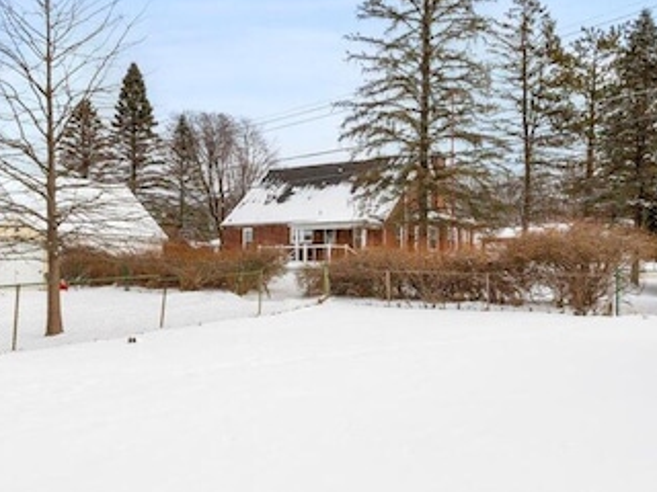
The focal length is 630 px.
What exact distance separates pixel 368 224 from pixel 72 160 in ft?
43.8

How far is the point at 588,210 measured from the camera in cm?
2716

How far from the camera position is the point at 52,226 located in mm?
15300

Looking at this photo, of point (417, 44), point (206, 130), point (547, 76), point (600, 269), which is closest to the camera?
point (600, 269)

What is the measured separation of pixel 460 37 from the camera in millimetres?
22267

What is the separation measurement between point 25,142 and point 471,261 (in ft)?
36.8

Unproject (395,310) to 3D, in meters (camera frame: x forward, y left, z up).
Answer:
(16.67, -1.84, -1.72)

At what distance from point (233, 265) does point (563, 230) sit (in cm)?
1205

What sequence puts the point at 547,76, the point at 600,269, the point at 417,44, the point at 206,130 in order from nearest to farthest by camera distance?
the point at 600,269
the point at 417,44
the point at 547,76
the point at 206,130

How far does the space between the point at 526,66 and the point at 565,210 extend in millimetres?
6457

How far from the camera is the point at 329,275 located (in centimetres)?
1968

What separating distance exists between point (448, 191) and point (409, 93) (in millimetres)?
3788

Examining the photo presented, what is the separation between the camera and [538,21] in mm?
26943

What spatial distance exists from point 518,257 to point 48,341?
11.5 meters

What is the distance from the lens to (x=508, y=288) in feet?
54.3

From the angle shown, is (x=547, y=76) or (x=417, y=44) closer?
(x=417, y=44)

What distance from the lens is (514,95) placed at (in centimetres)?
2664

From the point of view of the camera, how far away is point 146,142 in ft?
144

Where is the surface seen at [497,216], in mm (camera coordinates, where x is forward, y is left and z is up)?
(22801, -6346, 1112)

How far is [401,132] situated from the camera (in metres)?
22.8

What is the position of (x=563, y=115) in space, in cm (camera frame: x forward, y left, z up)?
(2662, -1034, 571)

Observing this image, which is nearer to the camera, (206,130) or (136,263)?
(136,263)

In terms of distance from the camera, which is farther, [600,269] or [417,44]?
[417,44]
